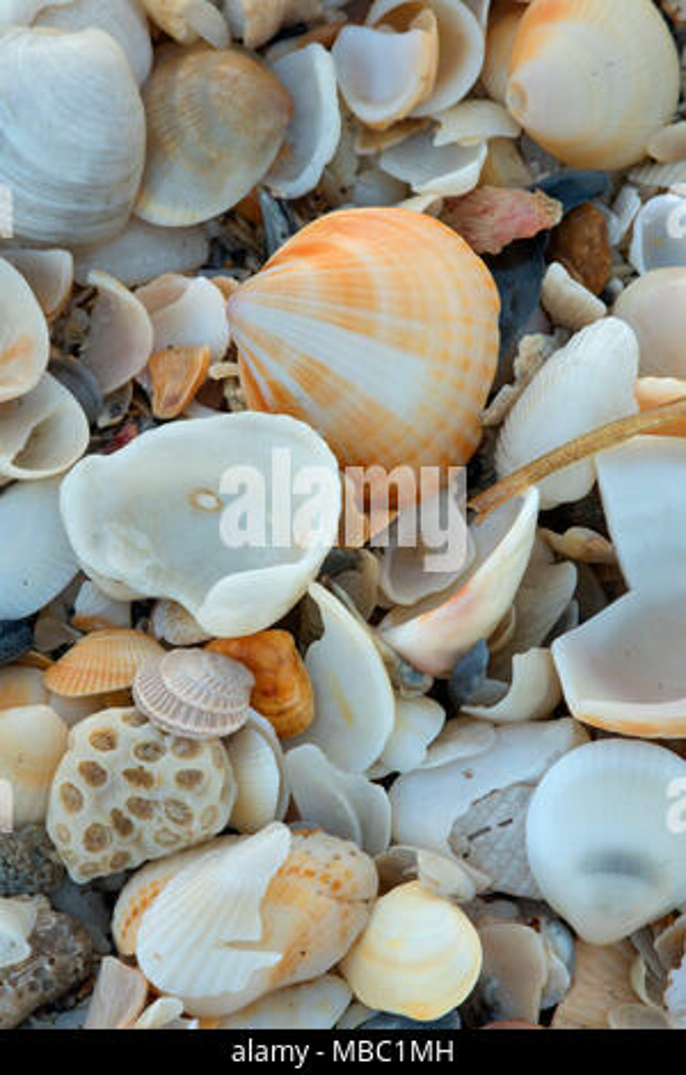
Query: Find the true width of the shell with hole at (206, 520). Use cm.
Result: 4.0 cm
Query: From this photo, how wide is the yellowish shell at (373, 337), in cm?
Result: 3.8 cm
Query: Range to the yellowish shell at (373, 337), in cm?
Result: 29.5 cm
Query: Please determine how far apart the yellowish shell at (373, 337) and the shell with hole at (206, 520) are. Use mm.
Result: 37 mm
